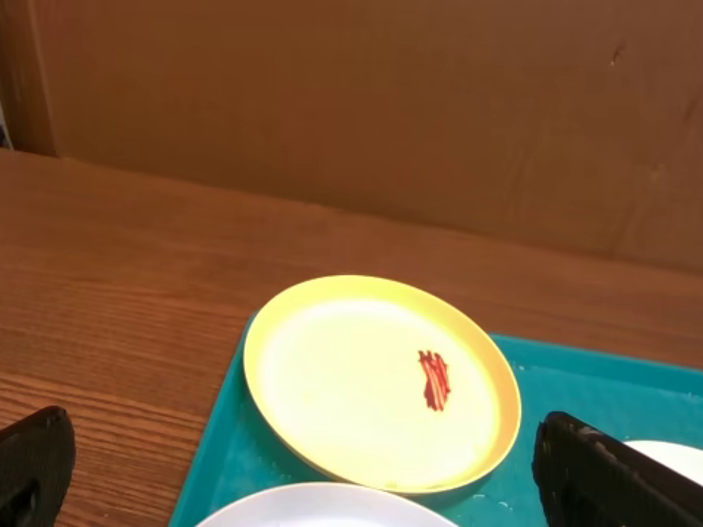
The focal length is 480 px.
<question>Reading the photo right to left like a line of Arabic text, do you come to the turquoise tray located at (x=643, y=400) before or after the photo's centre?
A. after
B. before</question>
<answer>B. before</answer>
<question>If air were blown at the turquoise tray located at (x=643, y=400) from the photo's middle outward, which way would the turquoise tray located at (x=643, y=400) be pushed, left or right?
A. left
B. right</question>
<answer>B. right</answer>
